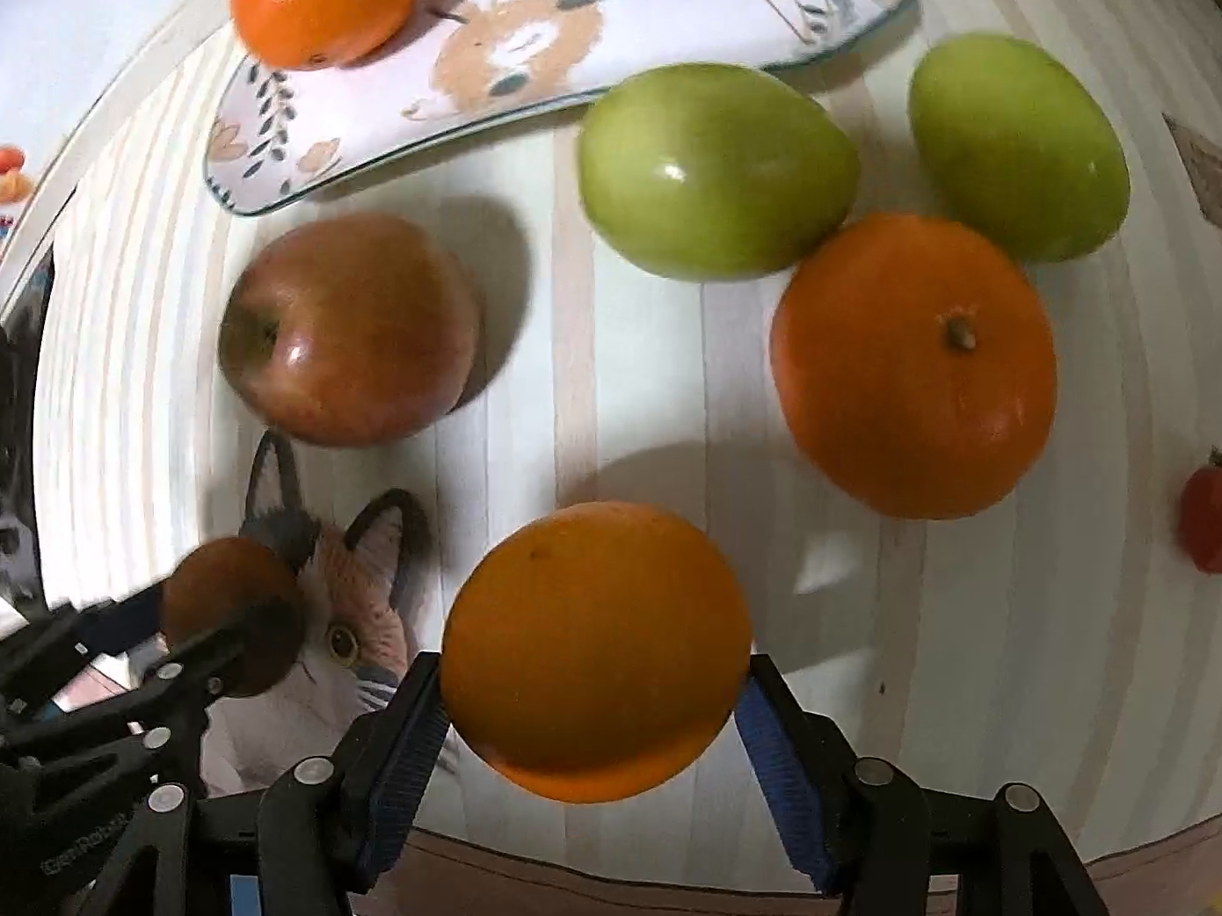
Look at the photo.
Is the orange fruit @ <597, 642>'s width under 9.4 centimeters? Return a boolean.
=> True
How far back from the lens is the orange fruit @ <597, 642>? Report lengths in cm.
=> Approximately 8.4 centimeters
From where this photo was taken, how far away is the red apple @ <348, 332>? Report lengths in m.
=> Approximately 0.102 meters
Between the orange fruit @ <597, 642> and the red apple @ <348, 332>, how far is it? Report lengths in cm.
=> Approximately 8.1 centimeters
